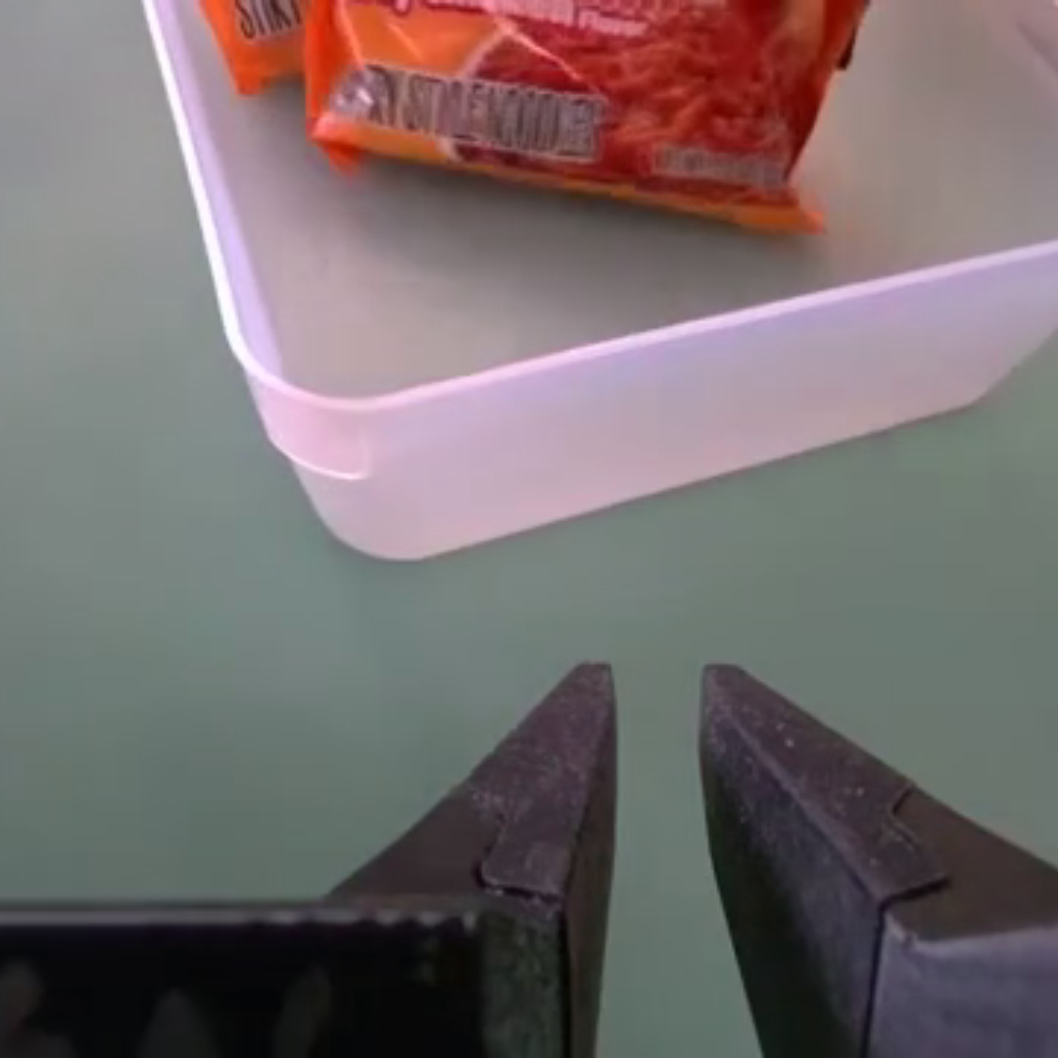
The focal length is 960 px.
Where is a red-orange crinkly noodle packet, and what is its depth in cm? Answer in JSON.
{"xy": [639, 101], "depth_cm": 22.7}
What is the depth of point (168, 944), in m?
0.035
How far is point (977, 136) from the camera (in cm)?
24.3
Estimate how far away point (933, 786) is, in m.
0.187
